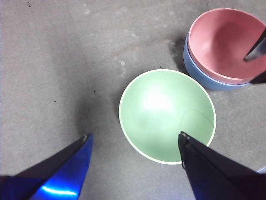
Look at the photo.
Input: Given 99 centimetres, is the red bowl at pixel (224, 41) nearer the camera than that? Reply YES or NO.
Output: YES.
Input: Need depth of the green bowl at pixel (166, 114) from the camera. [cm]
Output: 35.8 centimetres.
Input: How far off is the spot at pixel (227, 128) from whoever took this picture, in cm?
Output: 36.7 centimetres.
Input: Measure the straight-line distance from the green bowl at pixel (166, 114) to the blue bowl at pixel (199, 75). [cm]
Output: 9.3 centimetres.
